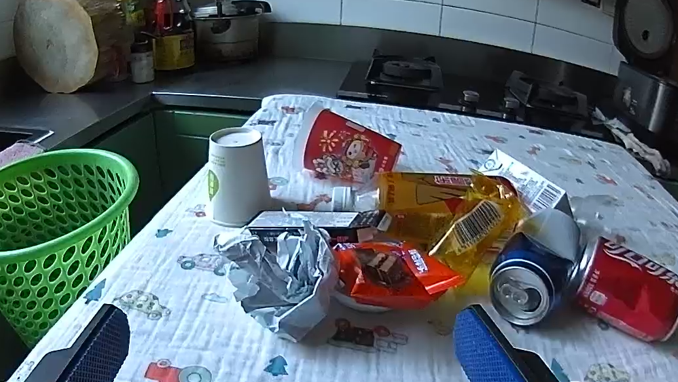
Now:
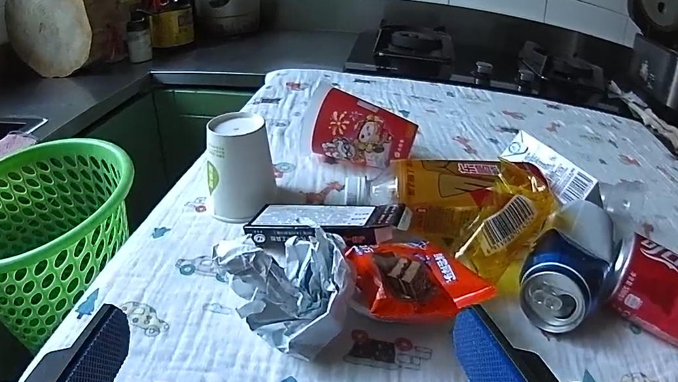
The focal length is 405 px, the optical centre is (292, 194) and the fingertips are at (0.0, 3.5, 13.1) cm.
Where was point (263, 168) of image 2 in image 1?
[259, 180]
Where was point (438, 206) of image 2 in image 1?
[415, 212]
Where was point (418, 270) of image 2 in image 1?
[394, 262]
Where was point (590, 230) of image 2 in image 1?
[556, 234]
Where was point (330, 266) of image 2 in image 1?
[316, 254]
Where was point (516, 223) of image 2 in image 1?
[483, 225]
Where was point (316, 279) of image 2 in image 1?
[304, 268]
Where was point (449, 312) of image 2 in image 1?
[422, 297]
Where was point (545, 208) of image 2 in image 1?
[512, 212]
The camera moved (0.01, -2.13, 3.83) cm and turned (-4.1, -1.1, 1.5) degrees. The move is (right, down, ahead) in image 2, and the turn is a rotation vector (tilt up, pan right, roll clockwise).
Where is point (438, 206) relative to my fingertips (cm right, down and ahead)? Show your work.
Same point in image 1: (415, 212)
Lens distortion: small
With the camera's turn undone = (415, 212) rotated by (4.1, 1.1, -1.5) degrees = (424, 180)
Parallax in y = 180 - 206 = -26 px
Pixels from centre = 180 - 194 = -14 px
Depth = (focal length * move down - pixels from centre * move ahead) / parallax = (405 * (-2.13) - (-14) * 3.83) / (-26) = (-862.65 - (-53.62)) / (-26) = -809.03 / (-26) = 31.1 cm
Right of the camera ~ 11.8 cm
Down from the camera ~ 1.0 cm
Offset = (right, down, depth) - fingertips = (11.8, 1.0, 31.1) - (0.0, 3.5, 13.1) = (11.8, -2.5, 18.0) cm
Would closing now pinch that exact spot? no
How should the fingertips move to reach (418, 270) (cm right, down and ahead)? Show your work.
Same point in image 1: (394, 262)
Lens distortion: small
With the camera's turn undone = (394, 262) rotated by (4.1, 1.1, -1.5) degrees = (403, 230)
Parallax in y = 230 - 270 = -40 px
Pixels from centre = 230 - 194 = 36 px
Depth = (focal length * move down - pixels from centre * move ahead) / parallax = (405 * (-2.13) - 36 * 3.83) / (-40) = (-862.65 - 137.88) / (-40) = -1000.53 / (-40) = 25.0 cm
Right of the camera ~ 8.2 cm
Down from the camera ~ 4.9 cm
Offset = (right, down, depth) - fingertips = (8.2, 4.9, 25.0) - (0.0, 3.5, 13.1) = (8.2, 1.4, 11.9) cm
Would closing now pinch that exact spot? no
